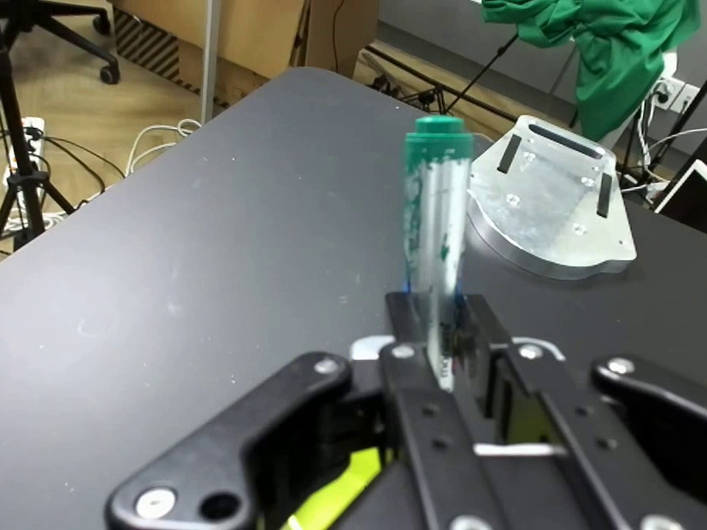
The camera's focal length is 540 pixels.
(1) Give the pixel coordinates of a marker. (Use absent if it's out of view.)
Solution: <437, 243>
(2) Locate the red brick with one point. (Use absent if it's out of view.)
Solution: absent
